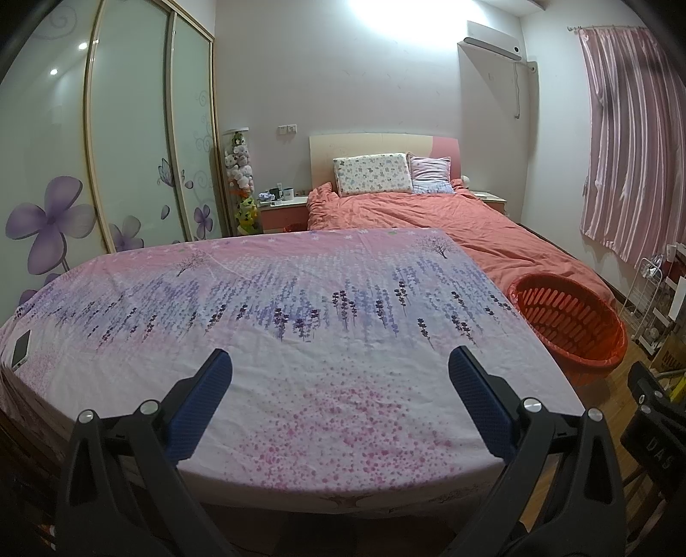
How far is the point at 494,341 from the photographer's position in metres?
0.29

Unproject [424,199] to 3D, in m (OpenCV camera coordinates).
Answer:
(0.654, -0.647, 1.976)

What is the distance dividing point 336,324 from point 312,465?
19.0 centimetres

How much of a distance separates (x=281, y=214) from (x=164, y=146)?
1.12 m

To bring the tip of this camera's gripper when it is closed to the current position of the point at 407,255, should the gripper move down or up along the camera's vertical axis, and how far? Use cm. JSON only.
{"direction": "up", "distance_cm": 8.3}

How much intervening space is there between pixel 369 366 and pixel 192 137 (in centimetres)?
206.9

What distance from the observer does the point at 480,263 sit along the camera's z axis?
1.02 m

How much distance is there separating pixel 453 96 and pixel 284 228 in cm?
214.3

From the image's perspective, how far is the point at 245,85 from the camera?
179.4cm

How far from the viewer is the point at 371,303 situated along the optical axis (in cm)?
37.7

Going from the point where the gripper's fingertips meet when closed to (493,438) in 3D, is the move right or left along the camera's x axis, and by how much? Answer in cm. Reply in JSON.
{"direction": "right", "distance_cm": 5.2}

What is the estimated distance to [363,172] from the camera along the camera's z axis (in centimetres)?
209.0

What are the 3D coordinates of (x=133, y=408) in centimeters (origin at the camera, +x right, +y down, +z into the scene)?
(-23.4, 14.5, 19.7)

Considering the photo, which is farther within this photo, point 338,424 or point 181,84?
point 181,84

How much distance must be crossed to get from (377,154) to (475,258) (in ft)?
5.03

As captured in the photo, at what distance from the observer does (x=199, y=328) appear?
1.086ft

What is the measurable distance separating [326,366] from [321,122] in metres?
2.35

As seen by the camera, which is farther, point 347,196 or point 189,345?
point 347,196

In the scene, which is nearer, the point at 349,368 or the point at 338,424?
the point at 338,424

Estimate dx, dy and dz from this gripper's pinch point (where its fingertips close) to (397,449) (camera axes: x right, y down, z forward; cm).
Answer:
(4.7, 10.9, 5.7)

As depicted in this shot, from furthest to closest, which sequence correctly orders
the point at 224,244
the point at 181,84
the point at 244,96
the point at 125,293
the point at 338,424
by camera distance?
the point at 244,96 → the point at 181,84 → the point at 224,244 → the point at 125,293 → the point at 338,424

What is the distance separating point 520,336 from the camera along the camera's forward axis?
29.1cm

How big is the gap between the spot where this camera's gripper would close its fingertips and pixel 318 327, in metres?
0.21

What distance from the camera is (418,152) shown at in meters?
2.19

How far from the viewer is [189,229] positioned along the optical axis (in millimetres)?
1572

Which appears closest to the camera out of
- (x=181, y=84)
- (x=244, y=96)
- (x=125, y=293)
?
(x=125, y=293)

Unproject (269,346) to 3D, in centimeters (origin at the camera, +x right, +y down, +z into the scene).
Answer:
(-8.9, 8.1, 30.4)
